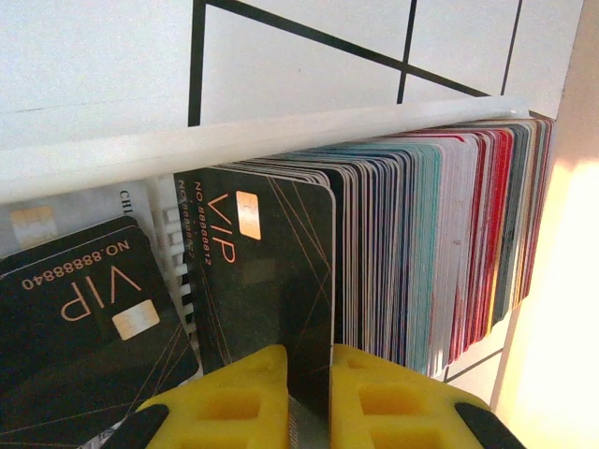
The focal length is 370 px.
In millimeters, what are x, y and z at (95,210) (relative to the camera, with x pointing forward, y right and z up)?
(97, -54, 5)

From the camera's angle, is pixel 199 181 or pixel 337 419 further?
pixel 199 181

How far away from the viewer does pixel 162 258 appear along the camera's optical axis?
0.371 ft

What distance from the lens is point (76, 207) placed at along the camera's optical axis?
0.094m

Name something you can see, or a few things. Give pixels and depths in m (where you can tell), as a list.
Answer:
- white tray (282, 140)
- credit cards (430, 243): 0.102 m
- black VIP card (263, 263): 0.086 m

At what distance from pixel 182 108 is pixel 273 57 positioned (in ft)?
0.125

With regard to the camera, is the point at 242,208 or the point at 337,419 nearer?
the point at 337,419

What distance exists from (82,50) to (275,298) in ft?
0.263

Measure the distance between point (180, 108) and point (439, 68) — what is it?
137mm

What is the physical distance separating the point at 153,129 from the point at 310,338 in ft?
0.249

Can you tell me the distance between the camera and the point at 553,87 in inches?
10.86

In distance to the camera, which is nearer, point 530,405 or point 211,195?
point 211,195

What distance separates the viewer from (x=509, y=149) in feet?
0.404

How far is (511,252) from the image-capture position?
14.2 cm

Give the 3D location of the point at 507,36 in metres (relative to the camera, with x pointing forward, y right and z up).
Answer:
(0.220, 0.125, 0.115)

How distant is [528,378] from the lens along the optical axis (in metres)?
0.351

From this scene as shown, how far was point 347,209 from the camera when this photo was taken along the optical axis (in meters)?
0.077

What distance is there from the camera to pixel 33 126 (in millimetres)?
91
